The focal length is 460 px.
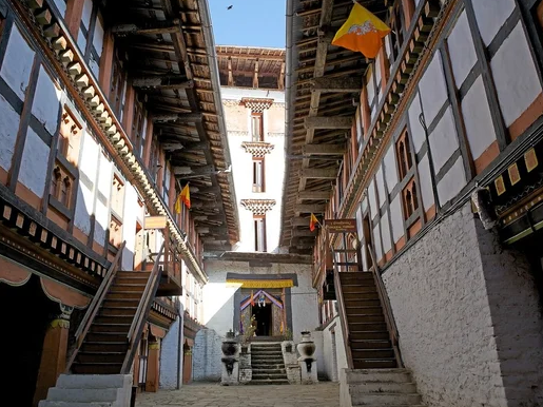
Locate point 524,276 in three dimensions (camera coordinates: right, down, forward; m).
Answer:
(3.16, 0.91, 5.79)

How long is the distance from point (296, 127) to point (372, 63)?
3304mm

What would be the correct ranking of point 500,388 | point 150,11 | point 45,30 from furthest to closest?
1. point 150,11
2. point 45,30
3. point 500,388

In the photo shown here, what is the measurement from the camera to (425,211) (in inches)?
317

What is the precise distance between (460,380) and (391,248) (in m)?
4.10

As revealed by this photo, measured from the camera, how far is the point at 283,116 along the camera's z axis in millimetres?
27716

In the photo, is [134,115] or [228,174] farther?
[228,174]

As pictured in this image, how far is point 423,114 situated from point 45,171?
644 cm

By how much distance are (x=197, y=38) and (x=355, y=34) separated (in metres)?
3.82

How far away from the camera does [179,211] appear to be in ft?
57.3

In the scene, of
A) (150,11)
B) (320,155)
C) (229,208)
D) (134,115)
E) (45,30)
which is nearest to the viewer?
(45,30)

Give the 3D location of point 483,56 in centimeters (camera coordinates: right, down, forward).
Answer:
(267, -186, 585)

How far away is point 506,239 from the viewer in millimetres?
5776

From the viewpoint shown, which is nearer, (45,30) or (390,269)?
(45,30)

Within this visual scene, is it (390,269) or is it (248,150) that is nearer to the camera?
(390,269)

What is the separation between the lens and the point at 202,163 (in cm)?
1670

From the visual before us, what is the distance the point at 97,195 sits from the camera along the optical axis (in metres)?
9.60

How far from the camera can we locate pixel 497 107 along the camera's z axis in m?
5.59

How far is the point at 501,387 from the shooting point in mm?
5358

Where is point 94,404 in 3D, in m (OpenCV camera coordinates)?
(-2.65, 3.00, 6.76)

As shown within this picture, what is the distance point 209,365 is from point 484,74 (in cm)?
1870

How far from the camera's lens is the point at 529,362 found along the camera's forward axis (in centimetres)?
542

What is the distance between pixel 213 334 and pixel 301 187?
29.9 feet
